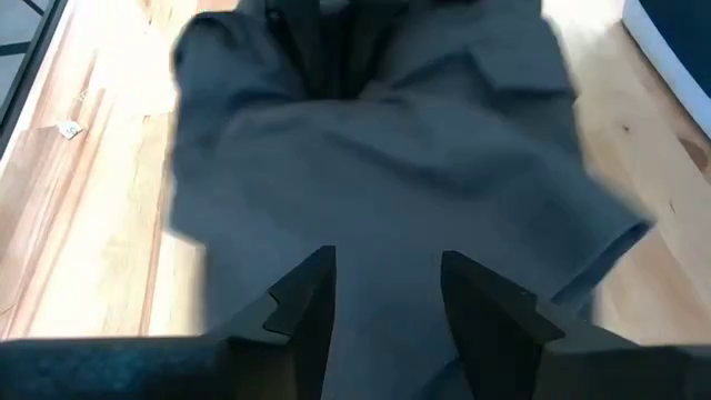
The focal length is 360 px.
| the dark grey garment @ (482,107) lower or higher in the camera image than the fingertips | higher |
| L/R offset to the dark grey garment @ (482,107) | 2.2 inches to the right |
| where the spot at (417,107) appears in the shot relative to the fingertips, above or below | above |
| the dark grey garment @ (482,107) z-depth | 7.4 inches |
